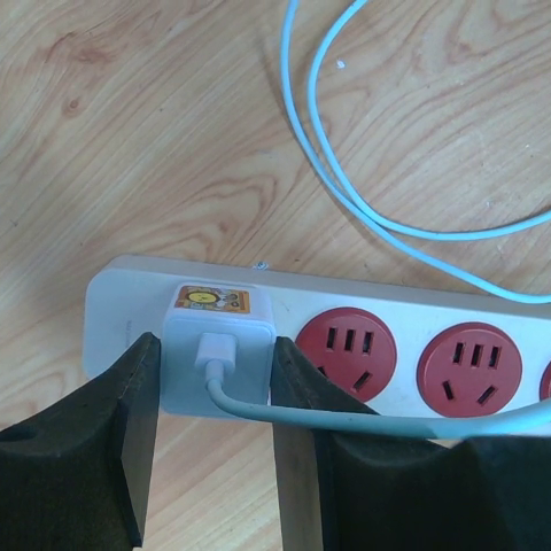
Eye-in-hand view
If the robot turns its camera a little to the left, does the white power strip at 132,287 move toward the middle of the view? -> yes
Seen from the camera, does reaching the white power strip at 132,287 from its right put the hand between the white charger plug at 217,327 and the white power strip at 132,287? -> yes
